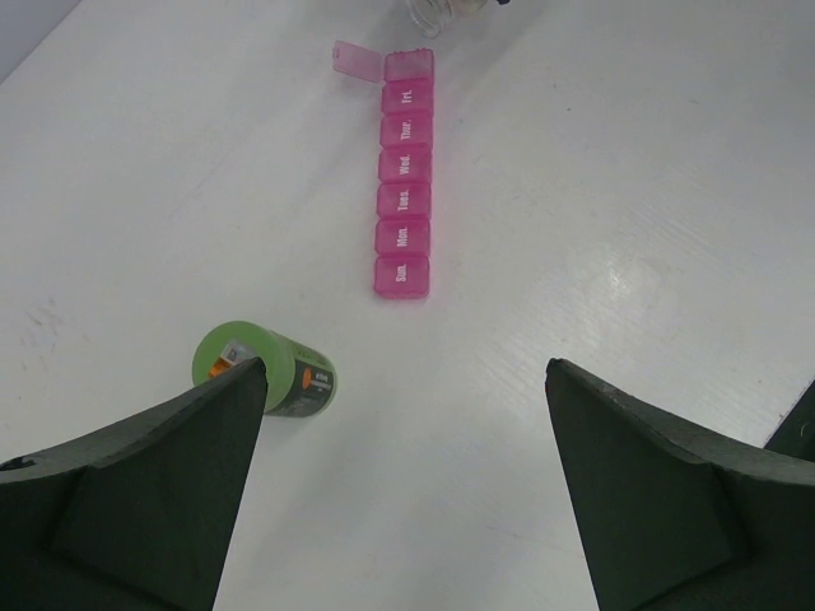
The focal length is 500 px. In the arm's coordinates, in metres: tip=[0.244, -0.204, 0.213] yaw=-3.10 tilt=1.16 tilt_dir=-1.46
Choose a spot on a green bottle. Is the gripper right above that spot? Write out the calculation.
Green bottle: pixel (301, 376)
Spot straight below the gripper: (456, 414)
Offset right in the picture ≈ -0.084 m
Offset up in the picture ≈ 0.019 m
Picture right, in the arm's axes = (cos(yaw), sin(yaw)) = (cos(-3.10), sin(-3.10)) = (-0.999, -0.042)
Picture up, in the arm's axes = (-sin(yaw), cos(yaw)) = (0.042, -0.999)
Move = offset right × picture right + offset up × picture up = -0.084 × (-0.999, -0.042) + 0.019 × (0.042, -0.999) = (0.085, -0.015) m
Target = tip + move = (0.244, -0.204) + (0.085, -0.015) = (0.329, -0.219) m
Distance to move = √(0.085² + (-0.015)²) = 0.086 m
Lined up (within 0.02 m)? 0.086 ≥ 0.02, so no
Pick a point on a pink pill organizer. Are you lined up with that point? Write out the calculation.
Pink pill organizer: pixel (405, 134)
Spot straight below the gripper: (456, 414)
Offset right in the picture ≈ -0.030 m
Offset up in the picture ≈ 0.203 m
Picture right, in the arm's axes = (cos(yaw), sin(yaw)) = (cos(-3.10), sin(-3.10)) = (-0.999, -0.042)
Picture up, in the arm's axes = (-sin(yaw), cos(yaw)) = (0.042, -0.999)
Move = offset right × picture right + offset up × picture up = -0.030 × (-0.999, -0.042) + 0.203 × (0.042, -0.999) = (0.038, -0.202) m
Target = tip + move = (0.244, -0.204) + (0.038, -0.202) = (0.282, -0.406) m
Distance to move = √(0.038² + (-0.202)²) = 0.206 m
Lined up (within 0.02 m)? 0.206 ≥ 0.02, so no
